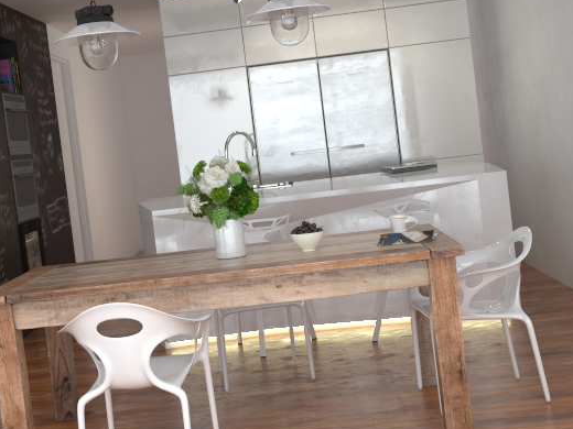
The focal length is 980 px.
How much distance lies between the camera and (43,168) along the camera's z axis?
8036 mm

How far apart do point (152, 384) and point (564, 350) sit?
2375mm

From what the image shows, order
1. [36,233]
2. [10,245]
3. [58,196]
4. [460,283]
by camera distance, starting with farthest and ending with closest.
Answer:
[58,196]
[36,233]
[10,245]
[460,283]

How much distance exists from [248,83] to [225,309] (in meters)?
3.36

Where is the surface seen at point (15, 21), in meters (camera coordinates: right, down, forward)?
(-2.17, -1.55, 7.67)

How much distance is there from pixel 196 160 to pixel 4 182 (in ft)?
5.24

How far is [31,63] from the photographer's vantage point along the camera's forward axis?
8.01 metres

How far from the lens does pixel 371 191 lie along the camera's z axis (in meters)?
5.90

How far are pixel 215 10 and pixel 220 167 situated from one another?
3796 mm

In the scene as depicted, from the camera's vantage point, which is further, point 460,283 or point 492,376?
point 492,376

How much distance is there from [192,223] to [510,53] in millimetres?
3070

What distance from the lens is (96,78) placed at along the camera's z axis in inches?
424

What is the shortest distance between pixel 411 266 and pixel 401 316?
2259mm

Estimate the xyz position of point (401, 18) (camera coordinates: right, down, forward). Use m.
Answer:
(0.90, -1.54, 7.71)

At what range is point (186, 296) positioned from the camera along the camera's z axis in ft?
12.5

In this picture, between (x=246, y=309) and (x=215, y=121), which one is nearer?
(x=246, y=309)

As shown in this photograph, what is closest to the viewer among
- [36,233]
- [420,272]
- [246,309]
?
[420,272]

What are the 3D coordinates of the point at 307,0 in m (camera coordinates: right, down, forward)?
(0.09, -0.89, 4.04)

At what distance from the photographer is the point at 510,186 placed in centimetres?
816

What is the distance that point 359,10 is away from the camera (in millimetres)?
7708

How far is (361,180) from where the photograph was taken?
6205 mm

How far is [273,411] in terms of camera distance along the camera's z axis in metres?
4.43

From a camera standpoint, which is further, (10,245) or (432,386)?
(10,245)
